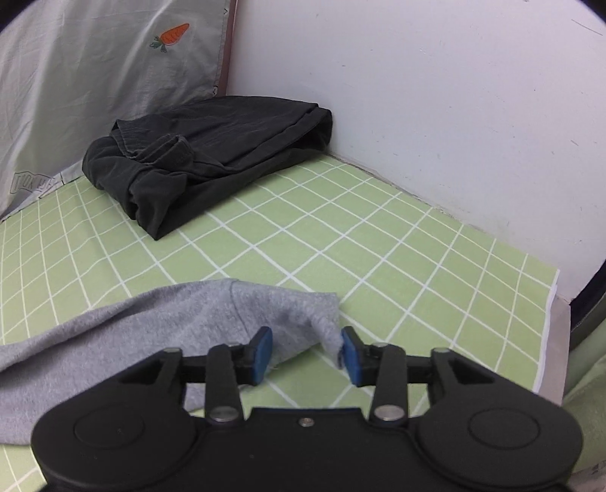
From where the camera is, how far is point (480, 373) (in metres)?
0.068

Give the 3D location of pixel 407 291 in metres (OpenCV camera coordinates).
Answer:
(0.084, 0.025, 0.229)

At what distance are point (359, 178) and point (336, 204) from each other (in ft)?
0.253

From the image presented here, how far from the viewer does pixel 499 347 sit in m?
0.192

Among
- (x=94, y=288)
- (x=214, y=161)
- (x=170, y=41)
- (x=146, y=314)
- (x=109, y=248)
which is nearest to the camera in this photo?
(x=146, y=314)

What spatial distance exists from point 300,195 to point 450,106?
0.203 m

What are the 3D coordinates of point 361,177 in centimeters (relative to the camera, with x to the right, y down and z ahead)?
(7.0, -11.2, 36.2)

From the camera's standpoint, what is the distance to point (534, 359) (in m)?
0.182

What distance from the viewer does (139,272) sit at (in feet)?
0.710

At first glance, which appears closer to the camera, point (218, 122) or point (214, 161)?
point (214, 161)

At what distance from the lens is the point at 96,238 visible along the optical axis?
0.241 metres

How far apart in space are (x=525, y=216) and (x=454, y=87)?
16.3cm

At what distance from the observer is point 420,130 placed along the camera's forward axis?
0.291m

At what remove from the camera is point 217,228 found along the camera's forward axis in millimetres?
265

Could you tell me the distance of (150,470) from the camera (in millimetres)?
34

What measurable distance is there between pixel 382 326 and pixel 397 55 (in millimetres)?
300

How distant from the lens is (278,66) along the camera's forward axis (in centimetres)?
37.6

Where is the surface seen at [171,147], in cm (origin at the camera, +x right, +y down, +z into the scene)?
(-14.7, -12.2, 25.9)

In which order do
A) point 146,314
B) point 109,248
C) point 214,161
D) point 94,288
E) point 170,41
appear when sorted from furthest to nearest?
point 170,41 → point 214,161 → point 109,248 → point 94,288 → point 146,314

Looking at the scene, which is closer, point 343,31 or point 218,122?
point 343,31

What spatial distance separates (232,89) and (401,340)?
1.734ft

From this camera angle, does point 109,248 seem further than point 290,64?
No

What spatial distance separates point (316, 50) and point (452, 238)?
31.5cm
